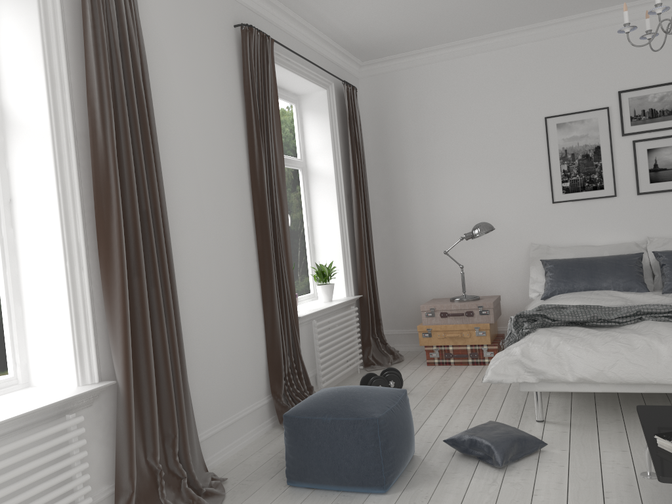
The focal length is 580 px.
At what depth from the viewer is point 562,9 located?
16.6 feet

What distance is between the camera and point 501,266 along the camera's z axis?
5.68 metres

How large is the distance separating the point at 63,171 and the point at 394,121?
13.3ft

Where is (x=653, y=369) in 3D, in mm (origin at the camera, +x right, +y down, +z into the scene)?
(1695, 628, 3102)

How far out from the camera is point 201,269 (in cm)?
334

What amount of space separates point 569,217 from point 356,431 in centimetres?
360

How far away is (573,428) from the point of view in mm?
3346

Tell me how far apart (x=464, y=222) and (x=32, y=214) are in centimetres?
416

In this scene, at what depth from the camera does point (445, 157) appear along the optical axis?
230 inches

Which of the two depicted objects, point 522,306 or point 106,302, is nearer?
point 106,302

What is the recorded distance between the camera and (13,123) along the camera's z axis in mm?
2578

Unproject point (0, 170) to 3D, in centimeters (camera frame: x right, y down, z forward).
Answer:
(-149, -36, 258)

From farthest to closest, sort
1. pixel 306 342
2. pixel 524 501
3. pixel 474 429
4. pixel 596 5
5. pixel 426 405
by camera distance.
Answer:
pixel 596 5, pixel 306 342, pixel 426 405, pixel 474 429, pixel 524 501

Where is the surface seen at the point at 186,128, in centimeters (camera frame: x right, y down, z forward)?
(-85, -71, 332)

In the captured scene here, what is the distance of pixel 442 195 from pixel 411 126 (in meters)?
0.78

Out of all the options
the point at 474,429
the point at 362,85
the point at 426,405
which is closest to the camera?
the point at 474,429

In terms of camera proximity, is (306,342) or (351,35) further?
(351,35)

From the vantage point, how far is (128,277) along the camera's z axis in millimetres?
2652

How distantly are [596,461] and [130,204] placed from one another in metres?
2.55

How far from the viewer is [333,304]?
4859mm

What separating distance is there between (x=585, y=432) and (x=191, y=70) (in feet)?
10.0

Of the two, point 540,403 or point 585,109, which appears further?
point 585,109

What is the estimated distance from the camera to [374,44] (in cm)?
552
